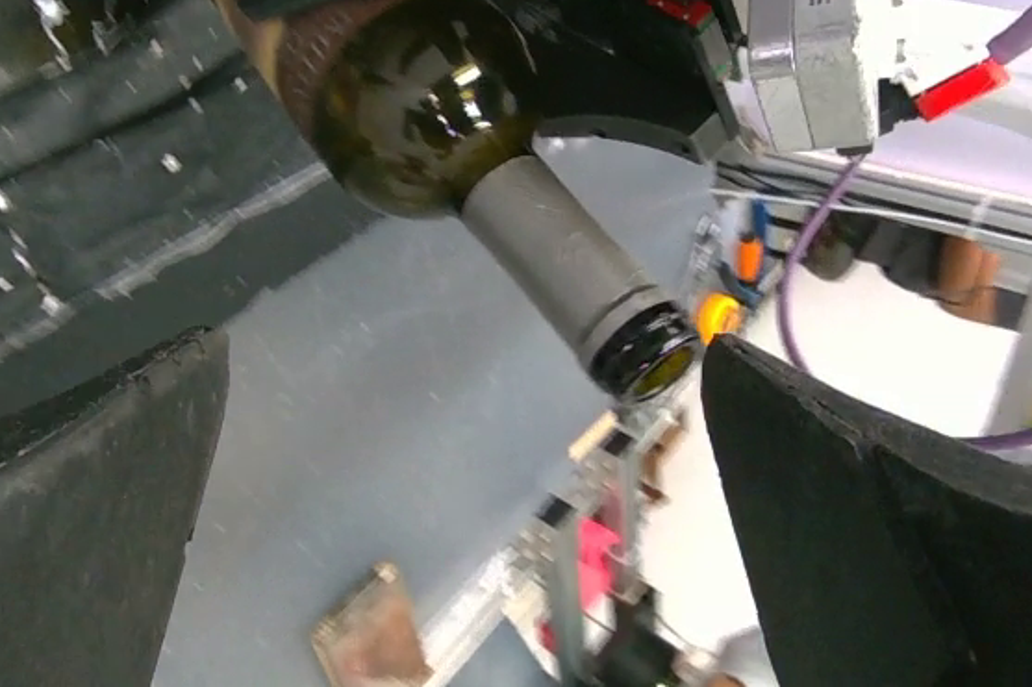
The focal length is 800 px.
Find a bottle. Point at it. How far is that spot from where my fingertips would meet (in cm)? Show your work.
Where the fingertips would meet: pixel (461, 346), depth ≈ 14.9 cm
Bottle: pixel (393, 67), depth ≈ 21.6 cm
Ahead = object depth - fingertip depth = 21.6 - 14.9 = 6.7 cm
Right of the fingertips ≈ -1.9 cm
Down from the fingertips ≈ -6.7 cm
Straight-line distance = √(ahead² + right² + down²) = √(6.7² + (-1.9)² + (-6.7)²) = 9.7 cm
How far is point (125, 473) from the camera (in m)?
0.106
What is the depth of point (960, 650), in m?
0.071
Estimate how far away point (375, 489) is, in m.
0.610
